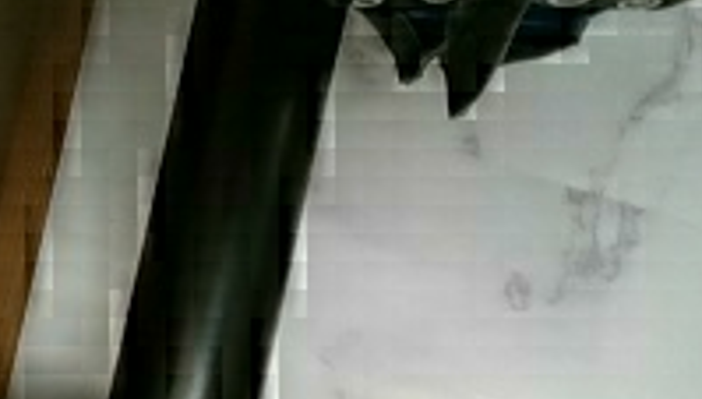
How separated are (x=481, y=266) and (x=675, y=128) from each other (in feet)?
0.164

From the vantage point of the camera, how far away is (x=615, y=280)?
0.769 ft

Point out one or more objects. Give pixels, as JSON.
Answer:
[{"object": "handle", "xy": [202, 326]}]

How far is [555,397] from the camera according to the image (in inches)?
9.06

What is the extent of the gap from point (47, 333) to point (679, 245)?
0.134 meters

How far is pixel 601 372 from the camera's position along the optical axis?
23.1 cm

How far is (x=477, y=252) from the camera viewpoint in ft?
0.765

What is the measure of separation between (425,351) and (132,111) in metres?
0.081

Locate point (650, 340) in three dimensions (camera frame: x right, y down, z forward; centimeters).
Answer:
(6.2, 2.9, 23.3)

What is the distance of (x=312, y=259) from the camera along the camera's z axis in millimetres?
231

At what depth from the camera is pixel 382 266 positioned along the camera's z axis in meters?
0.231

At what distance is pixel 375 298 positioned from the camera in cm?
23.0

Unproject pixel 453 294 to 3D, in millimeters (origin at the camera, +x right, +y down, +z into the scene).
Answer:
(21, 20, 232)

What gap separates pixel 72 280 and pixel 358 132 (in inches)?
2.72

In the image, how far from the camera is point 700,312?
0.234 metres
